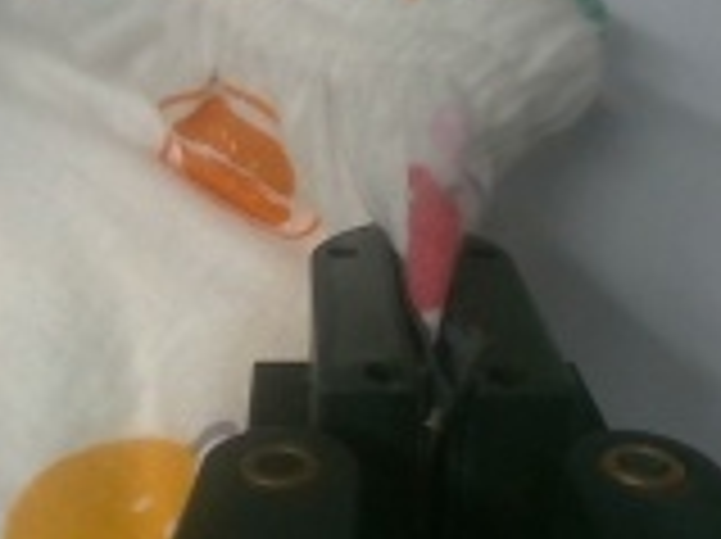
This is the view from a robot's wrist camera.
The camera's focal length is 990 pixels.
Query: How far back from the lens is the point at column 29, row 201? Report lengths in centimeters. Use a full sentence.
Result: From the lens, the point at column 29, row 201 is about 13.3 cm away.
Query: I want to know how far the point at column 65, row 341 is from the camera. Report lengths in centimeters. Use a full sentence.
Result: The camera is separated from the point at column 65, row 341 by 11.8 cm.
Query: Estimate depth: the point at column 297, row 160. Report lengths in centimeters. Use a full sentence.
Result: The range from the camera to the point at column 297, row 160 is 12.0 cm.
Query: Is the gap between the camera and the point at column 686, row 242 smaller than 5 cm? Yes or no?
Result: No
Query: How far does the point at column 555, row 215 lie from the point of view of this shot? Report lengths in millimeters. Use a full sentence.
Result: The point at column 555, row 215 has a depth from the camera of 124 mm.
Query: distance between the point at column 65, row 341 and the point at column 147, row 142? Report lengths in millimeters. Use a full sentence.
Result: Measured point to point, the point at column 65, row 341 and the point at column 147, row 142 are 30 mm apart.
